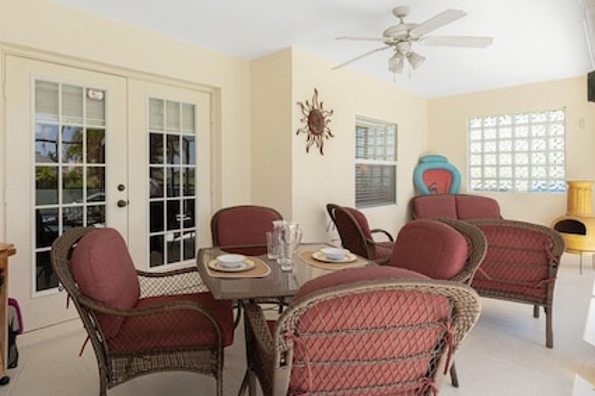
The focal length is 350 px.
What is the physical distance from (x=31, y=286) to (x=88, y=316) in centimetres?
144

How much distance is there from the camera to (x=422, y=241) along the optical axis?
6.72 feet

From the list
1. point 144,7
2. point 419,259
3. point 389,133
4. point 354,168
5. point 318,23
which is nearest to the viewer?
point 419,259

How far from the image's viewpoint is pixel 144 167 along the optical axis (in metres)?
3.21

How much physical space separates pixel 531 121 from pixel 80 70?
6240mm

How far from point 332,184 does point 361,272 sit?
10.8 ft

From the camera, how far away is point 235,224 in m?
2.93

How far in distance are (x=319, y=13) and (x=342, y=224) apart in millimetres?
1988

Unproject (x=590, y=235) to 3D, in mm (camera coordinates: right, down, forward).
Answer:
(3599, 429, 5044)

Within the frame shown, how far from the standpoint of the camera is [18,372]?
2.11m

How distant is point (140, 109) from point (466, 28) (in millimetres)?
3166

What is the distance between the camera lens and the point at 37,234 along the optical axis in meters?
2.55

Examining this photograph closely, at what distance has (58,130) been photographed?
260 centimetres

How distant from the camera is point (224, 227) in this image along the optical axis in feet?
9.41

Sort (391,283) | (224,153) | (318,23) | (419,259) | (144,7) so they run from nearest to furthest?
(391,283)
(419,259)
(144,7)
(318,23)
(224,153)

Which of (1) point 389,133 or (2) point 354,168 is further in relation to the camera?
(1) point 389,133

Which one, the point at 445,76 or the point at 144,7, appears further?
the point at 445,76

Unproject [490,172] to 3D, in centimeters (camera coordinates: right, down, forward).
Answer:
(309, -46, 627)

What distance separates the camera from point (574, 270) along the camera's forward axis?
16.8 feet

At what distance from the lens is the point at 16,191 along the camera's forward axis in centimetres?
238

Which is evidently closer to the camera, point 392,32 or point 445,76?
point 392,32

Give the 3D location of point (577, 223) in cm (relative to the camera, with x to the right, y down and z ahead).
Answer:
(365, 29, 530)

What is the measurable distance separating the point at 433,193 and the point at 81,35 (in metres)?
5.50
